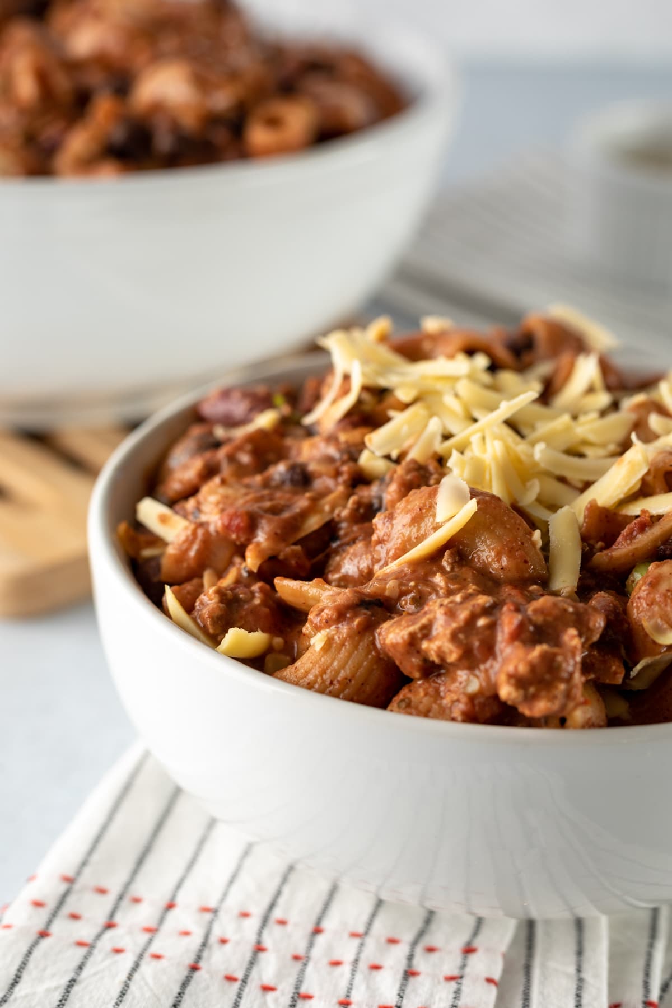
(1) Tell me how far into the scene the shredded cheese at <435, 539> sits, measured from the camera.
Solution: about 40.4 centimeters
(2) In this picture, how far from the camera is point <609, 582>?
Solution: about 41.5 centimeters
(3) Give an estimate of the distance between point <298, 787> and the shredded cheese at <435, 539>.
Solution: about 5.9 centimeters
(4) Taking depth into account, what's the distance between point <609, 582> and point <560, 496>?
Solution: about 2.8 centimeters
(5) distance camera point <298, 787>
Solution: about 39.7 centimeters
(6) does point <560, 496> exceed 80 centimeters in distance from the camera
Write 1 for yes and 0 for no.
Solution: 0
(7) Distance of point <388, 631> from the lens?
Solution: about 39.2 centimeters
